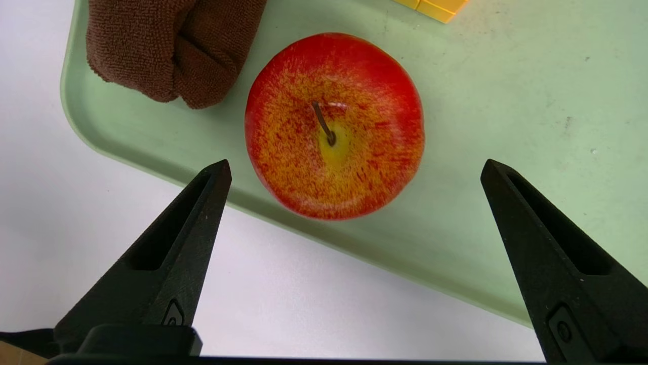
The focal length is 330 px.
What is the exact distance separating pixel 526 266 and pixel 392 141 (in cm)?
5.8

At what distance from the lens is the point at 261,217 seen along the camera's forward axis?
0.20 meters

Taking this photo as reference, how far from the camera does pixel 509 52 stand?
17.1 cm

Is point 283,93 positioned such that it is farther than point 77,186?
No

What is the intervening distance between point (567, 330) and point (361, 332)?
157mm

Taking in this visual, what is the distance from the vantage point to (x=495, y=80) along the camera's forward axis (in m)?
0.17

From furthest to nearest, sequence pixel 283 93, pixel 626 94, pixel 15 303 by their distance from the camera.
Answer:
pixel 15 303 > pixel 626 94 > pixel 283 93

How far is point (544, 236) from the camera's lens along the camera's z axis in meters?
0.08

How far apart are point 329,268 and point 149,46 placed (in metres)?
0.15

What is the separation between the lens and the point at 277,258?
0.21 metres

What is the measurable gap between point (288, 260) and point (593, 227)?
0.18 m

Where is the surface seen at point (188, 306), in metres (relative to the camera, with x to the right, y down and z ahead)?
(-0.035, 0.031, 0.083)

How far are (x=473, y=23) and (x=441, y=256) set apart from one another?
5.14 inches

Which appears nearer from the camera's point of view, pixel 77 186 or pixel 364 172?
pixel 364 172

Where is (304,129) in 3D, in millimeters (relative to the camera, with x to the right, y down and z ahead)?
(-8, -21, 124)

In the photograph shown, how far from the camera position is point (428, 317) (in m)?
0.21

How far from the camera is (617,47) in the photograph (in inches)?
6.52

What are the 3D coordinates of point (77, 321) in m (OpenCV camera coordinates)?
(-0.046, 0.025, 0.061)

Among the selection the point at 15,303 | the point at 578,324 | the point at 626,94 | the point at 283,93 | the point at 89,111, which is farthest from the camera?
the point at 15,303

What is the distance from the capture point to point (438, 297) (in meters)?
0.20

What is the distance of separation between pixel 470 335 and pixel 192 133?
213 mm

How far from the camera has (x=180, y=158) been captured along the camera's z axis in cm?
20.1

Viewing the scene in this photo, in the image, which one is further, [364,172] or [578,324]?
[364,172]
